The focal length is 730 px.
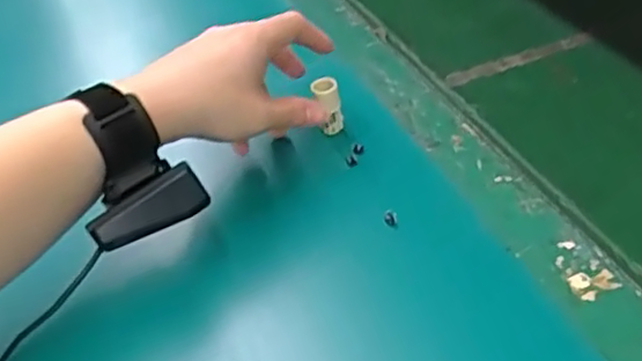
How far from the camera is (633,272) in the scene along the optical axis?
410 millimetres

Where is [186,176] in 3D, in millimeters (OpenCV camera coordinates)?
(-79, -2, 429)

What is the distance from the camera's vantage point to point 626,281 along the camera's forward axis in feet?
1.324

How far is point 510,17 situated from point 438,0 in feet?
0.235

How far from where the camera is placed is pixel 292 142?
536mm

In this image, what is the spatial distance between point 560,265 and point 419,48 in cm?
32.3

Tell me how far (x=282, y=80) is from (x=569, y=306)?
24.5cm

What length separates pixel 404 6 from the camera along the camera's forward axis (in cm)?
72.5

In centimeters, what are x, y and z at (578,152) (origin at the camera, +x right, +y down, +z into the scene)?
(18.2, -2.0, 51.9)

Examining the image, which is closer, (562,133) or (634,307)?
(634,307)

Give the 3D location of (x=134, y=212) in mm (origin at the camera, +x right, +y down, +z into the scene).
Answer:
(-107, 18, 418)

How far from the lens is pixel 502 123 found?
1.761 feet

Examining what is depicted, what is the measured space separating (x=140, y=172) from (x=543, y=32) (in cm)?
41.5

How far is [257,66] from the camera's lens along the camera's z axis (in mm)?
463

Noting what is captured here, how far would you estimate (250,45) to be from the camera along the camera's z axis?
0.458 metres

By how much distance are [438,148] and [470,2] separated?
23.6 centimetres

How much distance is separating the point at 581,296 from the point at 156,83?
0.873 feet

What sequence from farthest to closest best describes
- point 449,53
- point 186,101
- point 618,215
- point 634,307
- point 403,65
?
point 449,53 > point 403,65 > point 618,215 > point 186,101 > point 634,307

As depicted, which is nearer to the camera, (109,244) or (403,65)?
(109,244)

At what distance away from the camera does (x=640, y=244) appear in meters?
0.480

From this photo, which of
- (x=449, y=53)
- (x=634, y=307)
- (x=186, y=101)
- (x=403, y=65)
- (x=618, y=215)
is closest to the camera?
(x=634, y=307)

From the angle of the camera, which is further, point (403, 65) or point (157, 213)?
point (403, 65)

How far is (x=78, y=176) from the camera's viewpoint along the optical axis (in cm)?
40.0
